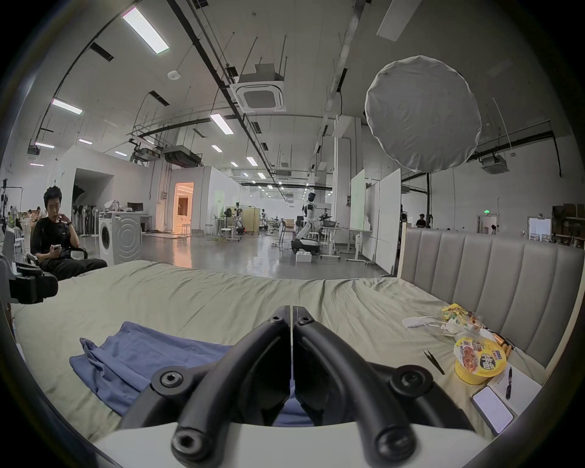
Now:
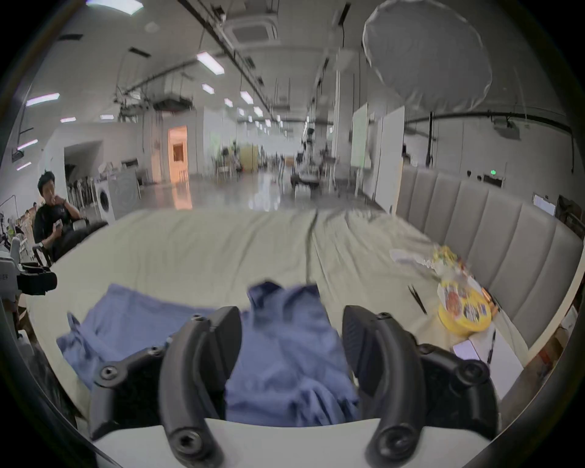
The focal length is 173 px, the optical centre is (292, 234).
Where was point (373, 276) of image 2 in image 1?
[389, 347]
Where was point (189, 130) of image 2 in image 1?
[195, 186]
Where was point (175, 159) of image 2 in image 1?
[180, 212]
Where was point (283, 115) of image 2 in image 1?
[284, 180]
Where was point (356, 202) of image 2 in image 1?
[356, 264]
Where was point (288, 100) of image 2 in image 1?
[289, 165]
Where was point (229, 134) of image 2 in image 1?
[233, 195]
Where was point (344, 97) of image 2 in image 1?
[342, 162]
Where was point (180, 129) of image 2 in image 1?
[187, 184]
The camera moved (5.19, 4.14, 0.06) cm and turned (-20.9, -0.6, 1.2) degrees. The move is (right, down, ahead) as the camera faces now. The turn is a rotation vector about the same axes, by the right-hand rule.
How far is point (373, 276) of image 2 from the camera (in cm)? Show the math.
Match in image 1: (389, 347)
Lens distortion: too large to triangulate
Estimated depth ≈ 47.4 cm
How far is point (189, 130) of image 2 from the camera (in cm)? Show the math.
Match in image 1: (195, 186)
Lens distortion: too large to triangulate
Estimated depth ≈ 547.5 cm
